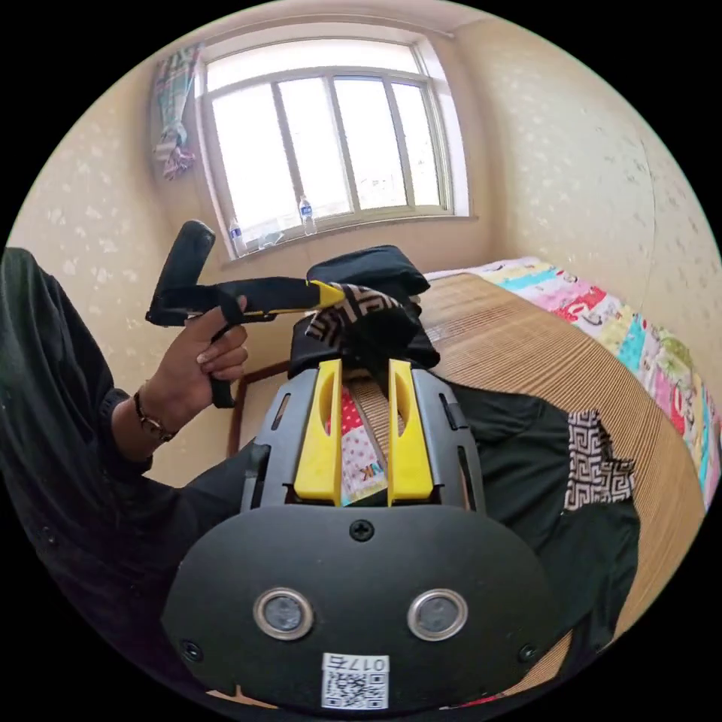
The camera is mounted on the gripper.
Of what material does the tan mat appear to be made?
Woven bamboo or similar plant strips
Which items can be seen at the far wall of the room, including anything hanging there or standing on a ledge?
A window, a hanging curtain and clear bottles on the windowsill are visible.
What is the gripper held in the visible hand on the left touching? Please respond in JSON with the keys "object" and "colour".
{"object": "garment with patterned trim", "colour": "black"}
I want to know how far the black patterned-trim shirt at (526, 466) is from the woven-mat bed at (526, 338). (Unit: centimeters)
Roughly 57.2 centimeters in a straight line.
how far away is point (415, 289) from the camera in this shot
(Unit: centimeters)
Its depth is about 79.6 centimeters.
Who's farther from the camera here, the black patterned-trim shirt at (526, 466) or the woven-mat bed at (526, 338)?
The woven-mat bed is farther.
